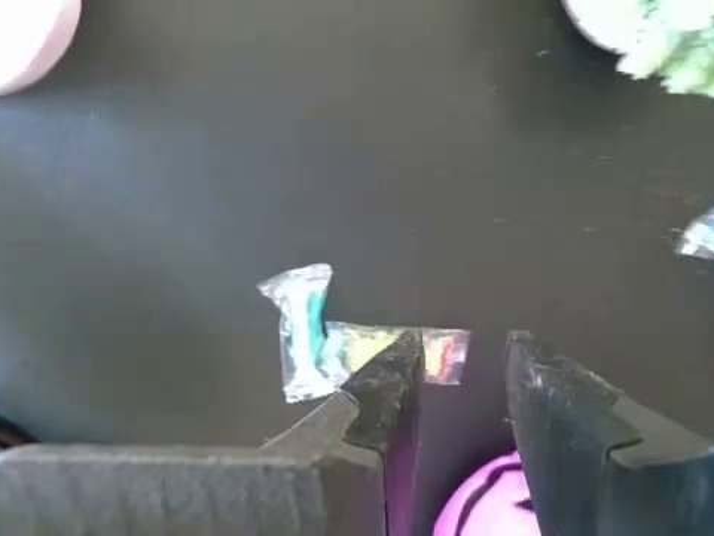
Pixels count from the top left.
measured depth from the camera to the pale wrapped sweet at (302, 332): 0.272 m
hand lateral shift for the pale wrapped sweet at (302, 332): 0.080 m left
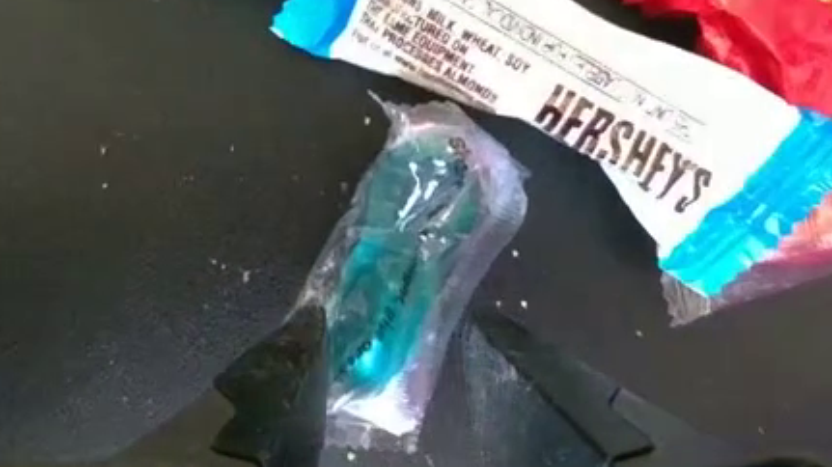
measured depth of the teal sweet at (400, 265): 0.111 m
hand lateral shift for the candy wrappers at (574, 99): 0.025 m right
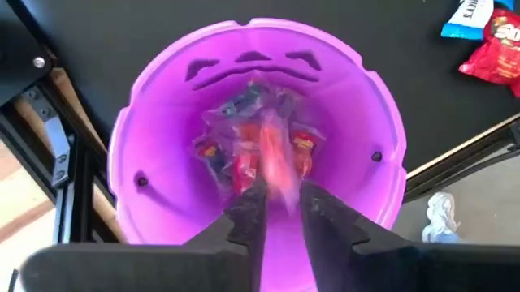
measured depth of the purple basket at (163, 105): 0.184 m
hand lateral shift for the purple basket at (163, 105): 0.079 m left
